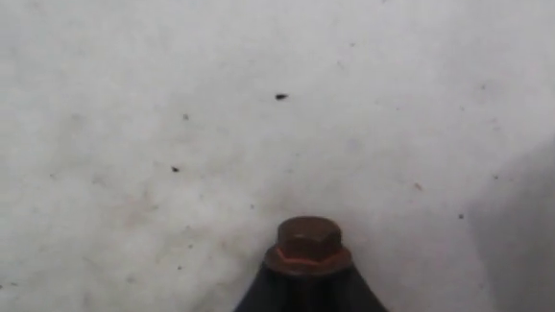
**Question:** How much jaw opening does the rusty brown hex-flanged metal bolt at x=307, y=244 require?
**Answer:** It measures about 1.8 centimeters.

